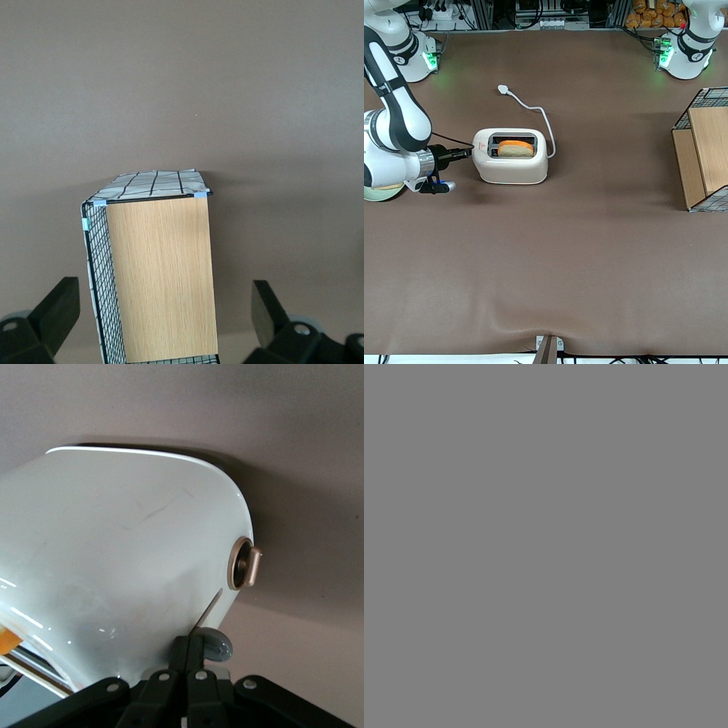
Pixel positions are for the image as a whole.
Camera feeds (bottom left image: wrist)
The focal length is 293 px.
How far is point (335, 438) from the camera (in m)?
0.172
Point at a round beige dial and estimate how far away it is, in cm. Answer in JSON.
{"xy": [243, 564], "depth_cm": 20.9}
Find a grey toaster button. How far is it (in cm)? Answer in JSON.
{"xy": [215, 643], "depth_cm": 15.2}
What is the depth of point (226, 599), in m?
0.202
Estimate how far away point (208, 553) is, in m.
0.173
